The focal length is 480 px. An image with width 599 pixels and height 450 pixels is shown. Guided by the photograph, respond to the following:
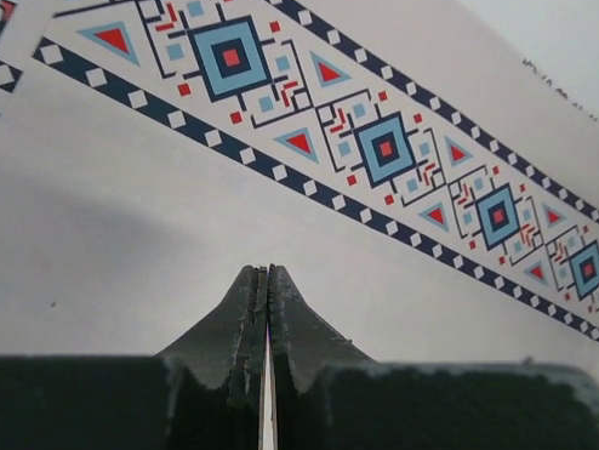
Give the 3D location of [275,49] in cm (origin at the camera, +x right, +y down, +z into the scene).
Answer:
(-1.2, -8.6, 23.0)

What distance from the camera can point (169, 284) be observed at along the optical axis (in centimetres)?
20.5

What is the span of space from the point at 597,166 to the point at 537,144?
0.068 meters

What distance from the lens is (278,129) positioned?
231 mm

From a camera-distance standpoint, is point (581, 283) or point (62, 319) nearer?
point (62, 319)

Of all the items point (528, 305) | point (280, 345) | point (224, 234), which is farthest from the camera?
point (528, 305)

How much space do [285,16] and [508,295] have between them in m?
0.218

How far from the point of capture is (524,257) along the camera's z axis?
0.320 m

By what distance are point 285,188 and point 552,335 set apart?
225 mm

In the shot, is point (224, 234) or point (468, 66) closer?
point (224, 234)

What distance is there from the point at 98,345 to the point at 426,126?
0.676 feet

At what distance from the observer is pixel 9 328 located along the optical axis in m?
0.175

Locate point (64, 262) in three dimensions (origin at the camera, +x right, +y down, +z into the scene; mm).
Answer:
(-94, 15, 185)

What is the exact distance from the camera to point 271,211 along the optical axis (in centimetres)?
22.9

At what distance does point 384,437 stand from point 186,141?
0.193 metres

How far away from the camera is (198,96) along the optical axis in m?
0.211

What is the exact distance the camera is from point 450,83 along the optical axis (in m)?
0.286

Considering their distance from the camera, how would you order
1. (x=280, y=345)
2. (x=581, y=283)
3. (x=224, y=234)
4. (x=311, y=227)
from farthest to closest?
(x=581, y=283) → (x=311, y=227) → (x=224, y=234) → (x=280, y=345)

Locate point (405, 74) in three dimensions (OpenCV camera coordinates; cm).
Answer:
(5.9, -8.4, 26.9)

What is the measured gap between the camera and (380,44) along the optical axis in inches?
10.25

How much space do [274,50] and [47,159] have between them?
11.6 centimetres

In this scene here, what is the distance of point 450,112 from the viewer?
28.6 cm

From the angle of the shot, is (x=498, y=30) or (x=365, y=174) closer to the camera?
(x=365, y=174)
